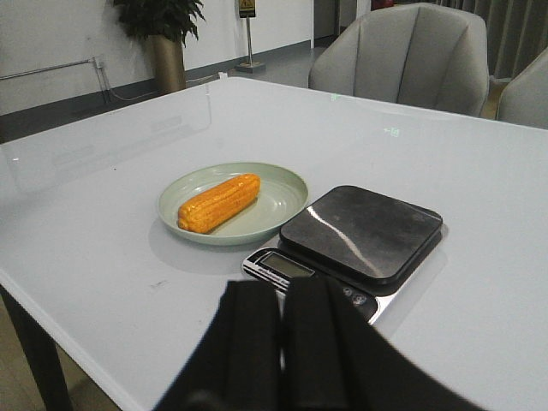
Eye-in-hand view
the corn aperture needed: 4.4 centimetres.
camera depth of the plate: 57.6 centimetres.
the plate located at (282, 197) to the corn located at (217, 205) straight line: 10.5 centimetres.
the corn distance from lens: 51.0 centimetres.
